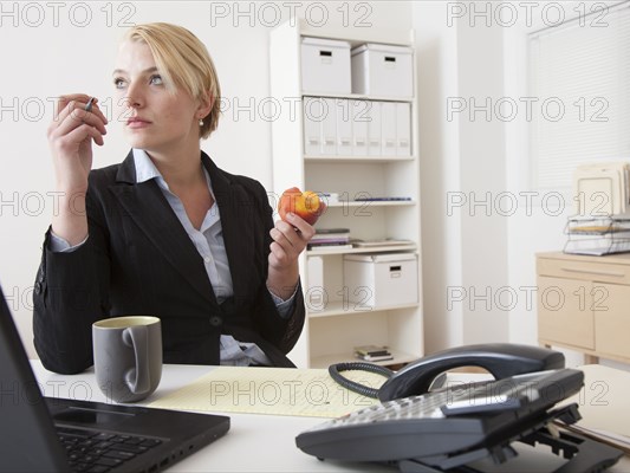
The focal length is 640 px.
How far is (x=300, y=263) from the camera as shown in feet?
11.0

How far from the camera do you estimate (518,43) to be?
368 cm

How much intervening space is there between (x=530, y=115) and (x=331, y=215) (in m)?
1.29

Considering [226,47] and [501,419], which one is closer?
[501,419]

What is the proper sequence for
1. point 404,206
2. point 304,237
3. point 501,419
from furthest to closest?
point 404,206 → point 304,237 → point 501,419

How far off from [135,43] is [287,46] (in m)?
2.10

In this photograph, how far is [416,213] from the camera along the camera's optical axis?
3.62 meters

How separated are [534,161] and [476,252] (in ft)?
2.04

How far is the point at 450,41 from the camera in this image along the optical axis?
3.64 m

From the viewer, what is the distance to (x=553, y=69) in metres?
3.52

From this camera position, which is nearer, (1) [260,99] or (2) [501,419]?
(2) [501,419]

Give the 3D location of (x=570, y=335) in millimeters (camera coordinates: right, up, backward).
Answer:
(1209, -467, -2991)

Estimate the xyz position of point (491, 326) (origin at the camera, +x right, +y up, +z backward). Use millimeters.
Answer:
(1043, -535, -3750)

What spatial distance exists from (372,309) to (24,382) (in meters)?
3.02

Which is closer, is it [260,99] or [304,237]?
[304,237]

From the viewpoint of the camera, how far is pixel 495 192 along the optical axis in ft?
12.4

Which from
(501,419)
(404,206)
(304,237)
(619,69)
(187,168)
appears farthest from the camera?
(404,206)

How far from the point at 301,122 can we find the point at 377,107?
48cm

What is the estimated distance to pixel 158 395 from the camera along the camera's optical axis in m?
0.96

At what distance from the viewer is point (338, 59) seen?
337 centimetres

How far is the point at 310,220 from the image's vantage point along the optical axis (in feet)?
4.06

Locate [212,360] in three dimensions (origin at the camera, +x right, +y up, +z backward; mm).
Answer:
(-205, -246, -1273)

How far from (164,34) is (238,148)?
7.03ft
